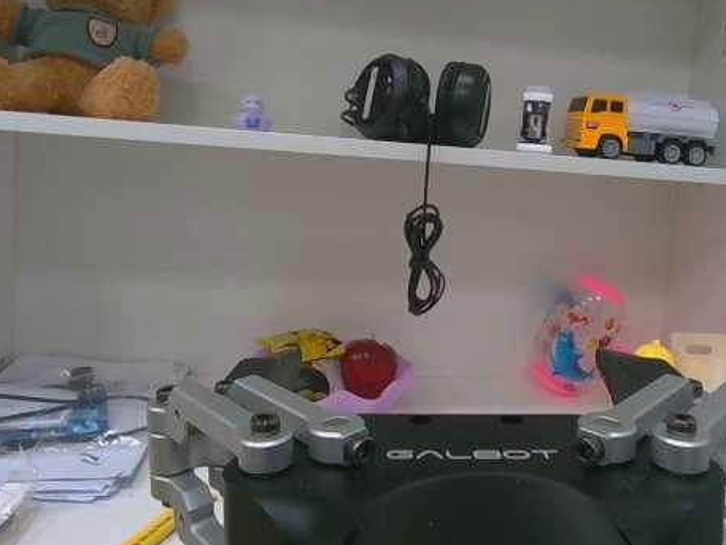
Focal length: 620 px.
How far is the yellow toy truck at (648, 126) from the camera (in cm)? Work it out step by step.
Actual size ≈ 20.1 cm
Opposite edges: (567, 120), (715, 132)
Size in the image = sqrt((715 - 567)^2 + (132 - 120)^2) = 148 px
Distance from the camera = focal length * actual size / size in the image = 620 * 20.1 / 148 = 84.2 cm
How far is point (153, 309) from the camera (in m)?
0.86
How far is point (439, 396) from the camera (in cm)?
86.9
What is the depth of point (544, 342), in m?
0.91
